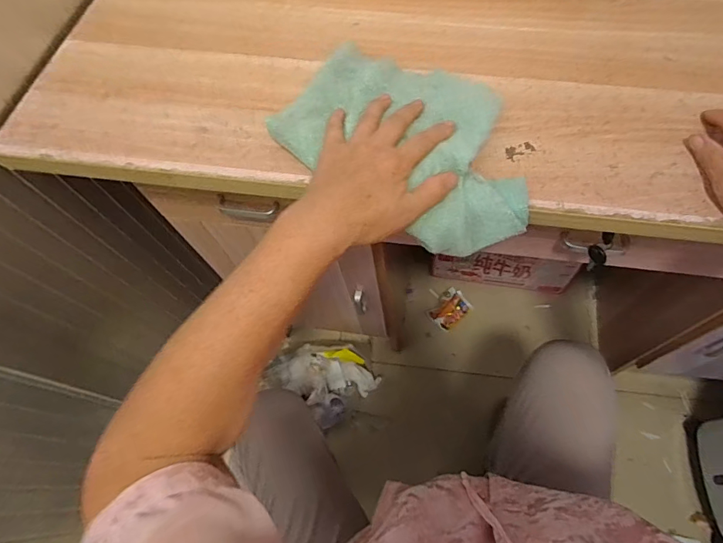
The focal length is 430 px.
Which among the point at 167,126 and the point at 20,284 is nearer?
the point at 167,126

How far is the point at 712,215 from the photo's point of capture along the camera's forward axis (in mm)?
337

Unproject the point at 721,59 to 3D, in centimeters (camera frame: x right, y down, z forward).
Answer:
(38.0, -22.4, 41.3)

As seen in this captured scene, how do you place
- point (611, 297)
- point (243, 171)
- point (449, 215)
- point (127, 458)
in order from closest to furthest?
point (127, 458)
point (449, 215)
point (243, 171)
point (611, 297)

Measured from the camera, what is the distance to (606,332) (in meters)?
0.95

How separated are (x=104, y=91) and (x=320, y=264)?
0.33m

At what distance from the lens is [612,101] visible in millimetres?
402

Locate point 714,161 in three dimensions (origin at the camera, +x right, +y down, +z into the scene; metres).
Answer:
(0.307, -0.095, 0.340)

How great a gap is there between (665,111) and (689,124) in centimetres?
2.6

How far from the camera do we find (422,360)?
1035 mm

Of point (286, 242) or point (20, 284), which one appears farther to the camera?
point (20, 284)

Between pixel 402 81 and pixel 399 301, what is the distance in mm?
728

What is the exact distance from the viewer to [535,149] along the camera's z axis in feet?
1.27

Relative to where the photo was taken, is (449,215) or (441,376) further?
(441,376)

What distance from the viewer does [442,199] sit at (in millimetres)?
355

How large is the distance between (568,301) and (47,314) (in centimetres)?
102.2

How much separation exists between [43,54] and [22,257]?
221 millimetres

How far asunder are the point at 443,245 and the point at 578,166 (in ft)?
0.49

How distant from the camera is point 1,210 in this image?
0.48 meters

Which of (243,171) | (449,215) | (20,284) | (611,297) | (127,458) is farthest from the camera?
(611,297)

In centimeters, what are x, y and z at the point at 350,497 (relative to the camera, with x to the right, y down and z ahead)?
(-1.2, 31.1, 59.6)

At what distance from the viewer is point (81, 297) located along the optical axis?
0.59 m

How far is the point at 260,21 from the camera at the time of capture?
512 mm
